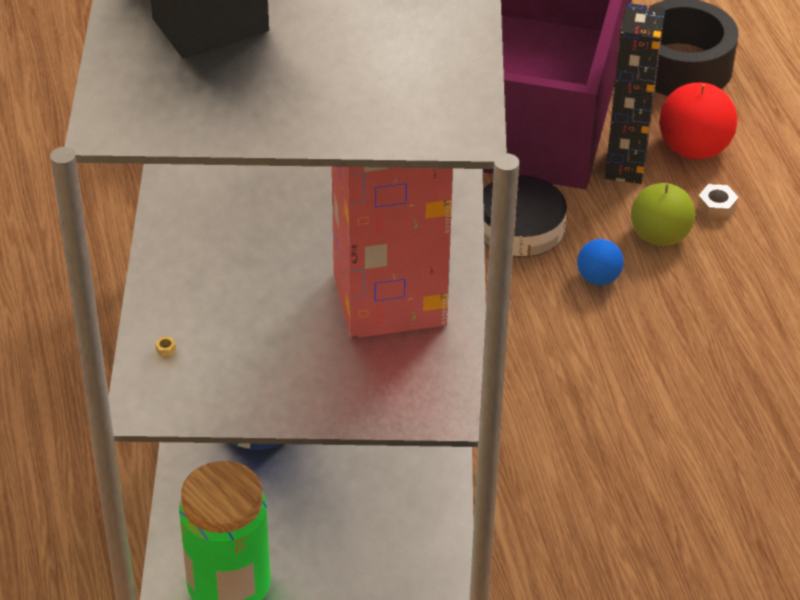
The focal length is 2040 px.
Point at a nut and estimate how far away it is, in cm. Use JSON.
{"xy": [165, 342], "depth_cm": 147.6}
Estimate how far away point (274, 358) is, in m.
1.471
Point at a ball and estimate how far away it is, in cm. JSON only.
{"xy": [600, 262], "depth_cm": 187.1}
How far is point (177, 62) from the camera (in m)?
1.298
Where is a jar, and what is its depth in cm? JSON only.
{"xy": [225, 533], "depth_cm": 155.3}
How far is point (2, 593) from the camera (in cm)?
164.7
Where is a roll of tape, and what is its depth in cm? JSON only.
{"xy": [702, 34], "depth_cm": 214.0}
